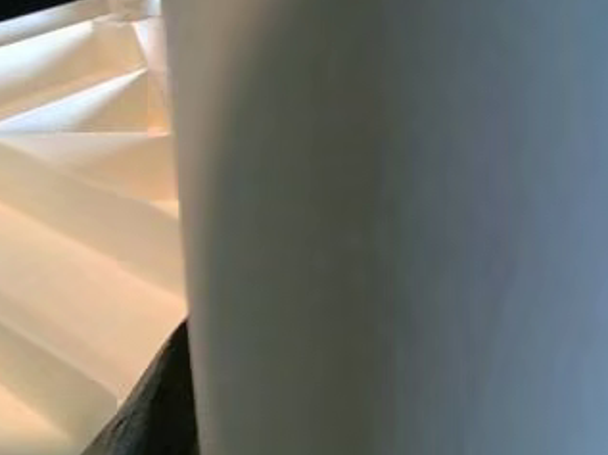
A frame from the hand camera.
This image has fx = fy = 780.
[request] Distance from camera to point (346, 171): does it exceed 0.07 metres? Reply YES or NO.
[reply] NO
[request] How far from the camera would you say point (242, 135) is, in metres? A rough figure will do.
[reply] Roughly 0.06 metres
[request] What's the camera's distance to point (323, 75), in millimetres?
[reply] Roughly 50 millimetres
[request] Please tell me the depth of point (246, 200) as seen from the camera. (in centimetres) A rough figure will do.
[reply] Roughly 6 centimetres
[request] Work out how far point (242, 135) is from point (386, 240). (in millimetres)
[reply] Roughly 13 millimetres
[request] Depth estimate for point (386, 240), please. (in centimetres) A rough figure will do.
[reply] Roughly 5 centimetres
